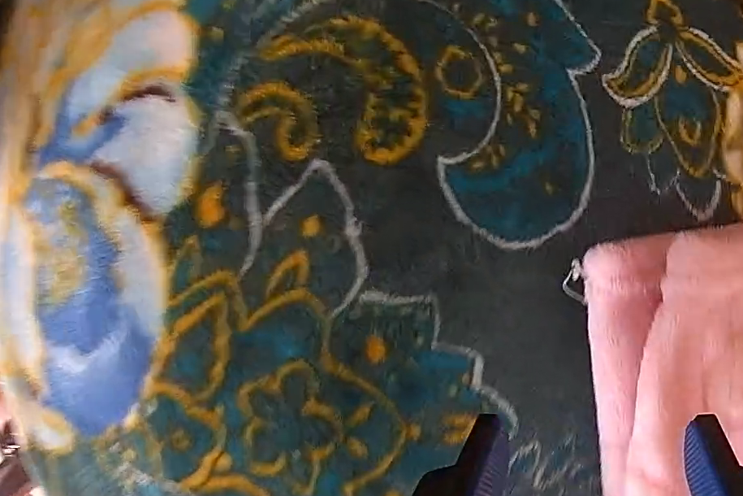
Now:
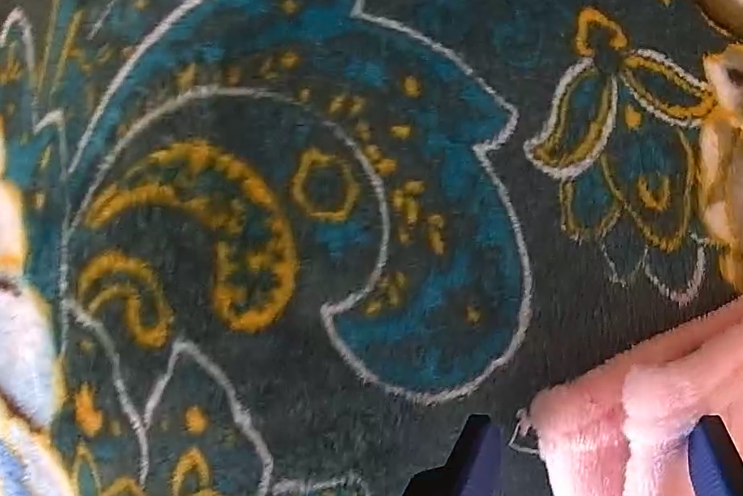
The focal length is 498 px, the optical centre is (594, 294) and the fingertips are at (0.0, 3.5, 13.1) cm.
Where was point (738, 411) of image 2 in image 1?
[737, 299]
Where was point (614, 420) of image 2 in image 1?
[646, 276]
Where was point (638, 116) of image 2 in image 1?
[684, 74]
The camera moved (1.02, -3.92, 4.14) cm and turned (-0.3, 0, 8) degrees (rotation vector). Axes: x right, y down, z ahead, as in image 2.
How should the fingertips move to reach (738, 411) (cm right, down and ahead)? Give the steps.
Match in image 1: (737, 299)
Lens distortion: small
Corrected for the turn = (737, 299) rotated by (0.3, 0, -8) degrees = (736, 276)
Parallax in y = 276 - 411 = -135 px
Pixels from centre = 276 - 294 = -18 px
Depth = (focal length * move down - pixels from centre * move ahead) / parallax = (498 * (-3.92) - (-18) * 4.14) / (-135) = (-1952.16 - (-74.52)) / (-135) = -1877.64 / (-135) = 13.9 cm
Right of the camera ~ 4.2 cm
Down from the camera ~ 3.4 cm
From the fingertips = (right, down, depth) - fingertips = (4.2, 3.4, 13.9) - (0.0, 3.5, 13.1) = (4.2, -0.1, 0.8) cm
Between the fingers? maybe
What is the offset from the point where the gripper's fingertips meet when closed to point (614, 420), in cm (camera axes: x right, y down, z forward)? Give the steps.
Match in image 1: (646, 276)
Lens distortion: small
Corrected for the turn = (646, 276) rotated by (0.3, 0, -8) degrees = (643, 266)
Parallax in y = 266 - 420 = -154 px
Pixels from centre = 266 - 294 = -28 px
Depth = (focal length * move down - pixels from centre * move ahead) / parallax = (498 * (-3.92) - (-28) * 4.14) / (-154) = (-1952.16 - (-115.92)) / (-154) = -1836.24 / (-154) = 11.9 cm
Right of the camera = (x - centre x) * depth / focal length = (614 - 594) * 11.9 / 498 = 0.5 cm
Down from the camera = (y - centre y) * depth / focal length = (420 - 294) * 11.9 / 498 = 3.0 cm
From the fingertips = (right, down, depth) - fingertips = (0.5, 3.0, 11.9) - (0.0, 3.5, 13.1) = (0.5, -0.5, -1.2) cm
Between the fingers? yes
